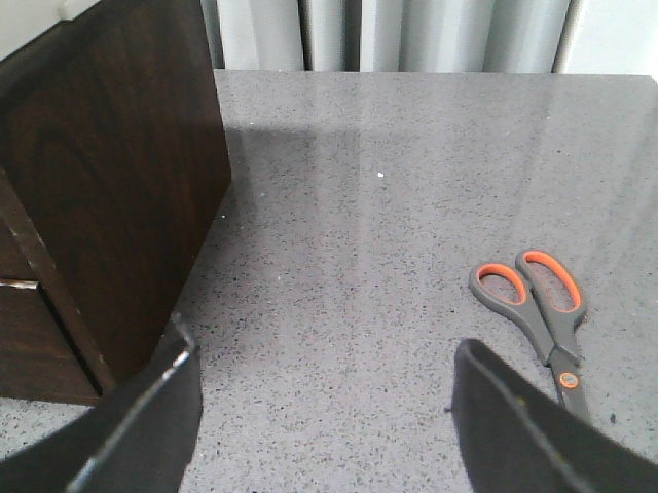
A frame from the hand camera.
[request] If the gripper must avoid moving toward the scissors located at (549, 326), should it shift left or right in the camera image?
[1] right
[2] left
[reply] 2
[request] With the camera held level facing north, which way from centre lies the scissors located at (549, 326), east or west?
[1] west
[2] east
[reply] 2
